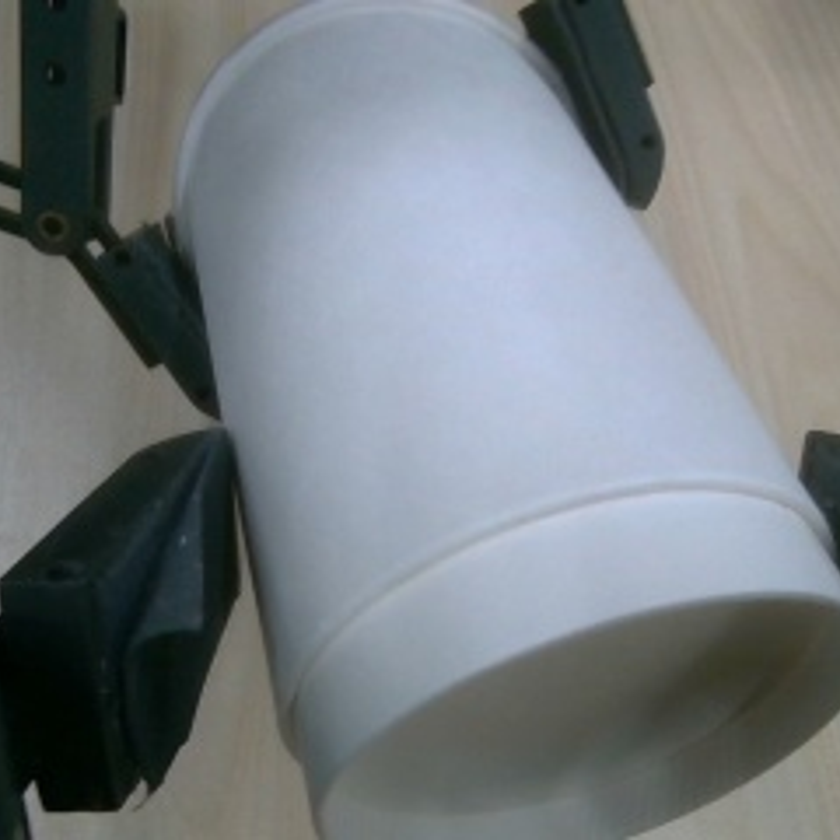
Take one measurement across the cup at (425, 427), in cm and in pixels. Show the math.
Actual size ≈ 6.1 cm
Opposite edges: (238, 467), (727, 364)
Size in the image = √((727 − 238)² + (467 − 364)²) = 500 px
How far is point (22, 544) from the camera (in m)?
0.18
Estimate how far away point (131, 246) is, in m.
0.13
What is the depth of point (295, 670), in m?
0.08
